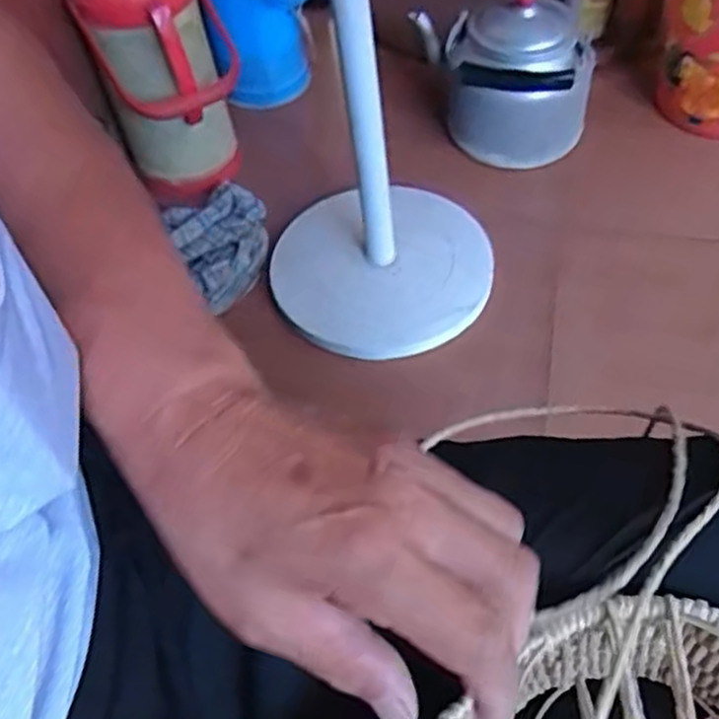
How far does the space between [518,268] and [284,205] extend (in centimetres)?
45.3

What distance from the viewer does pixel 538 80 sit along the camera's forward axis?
3.575 feet

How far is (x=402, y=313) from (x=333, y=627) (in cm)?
79.8

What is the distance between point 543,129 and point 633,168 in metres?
0.21

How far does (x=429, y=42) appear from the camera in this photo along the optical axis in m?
1.20

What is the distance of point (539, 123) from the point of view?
1.13 metres

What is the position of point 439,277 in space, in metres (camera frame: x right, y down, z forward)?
(0.114, -0.105, 1.065)

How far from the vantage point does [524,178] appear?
1.32 meters

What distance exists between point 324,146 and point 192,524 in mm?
1143

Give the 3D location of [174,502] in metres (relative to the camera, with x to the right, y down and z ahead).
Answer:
(-0.062, 0.051, 0.268)

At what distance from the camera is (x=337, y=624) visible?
0.27 metres

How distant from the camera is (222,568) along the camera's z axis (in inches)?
10.21

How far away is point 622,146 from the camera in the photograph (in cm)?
126.0

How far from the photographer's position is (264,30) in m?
1.24

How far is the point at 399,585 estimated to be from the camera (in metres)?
0.24

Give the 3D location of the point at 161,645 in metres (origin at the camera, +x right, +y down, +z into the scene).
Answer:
(-0.085, 0.127, 0.336)

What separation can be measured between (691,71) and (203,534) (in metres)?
1.16
